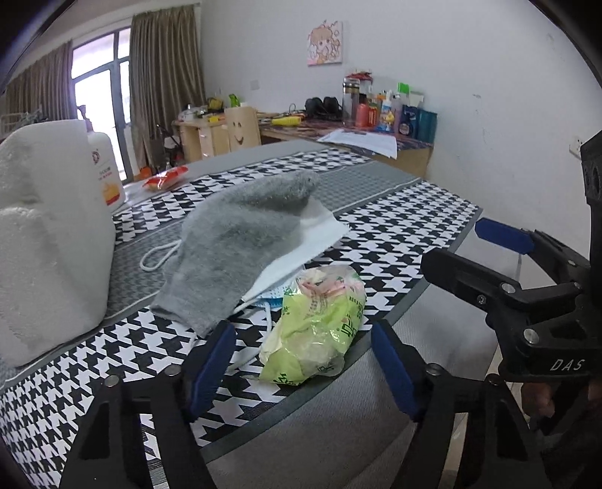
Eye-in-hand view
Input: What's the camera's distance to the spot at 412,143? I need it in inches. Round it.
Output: I'd estimate 27 inches.
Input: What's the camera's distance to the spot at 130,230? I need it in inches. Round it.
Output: I'd estimate 9 inches.
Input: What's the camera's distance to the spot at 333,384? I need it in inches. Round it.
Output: I'd estimate 4 inches.
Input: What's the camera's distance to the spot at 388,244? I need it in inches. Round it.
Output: I'd estimate 8 inches.
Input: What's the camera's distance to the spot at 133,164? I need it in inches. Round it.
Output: I'd estimate 100 inches.
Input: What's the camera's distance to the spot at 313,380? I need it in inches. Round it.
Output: I'd estimate 5 inches.
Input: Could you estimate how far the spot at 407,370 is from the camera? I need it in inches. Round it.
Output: Maybe 3 inches.
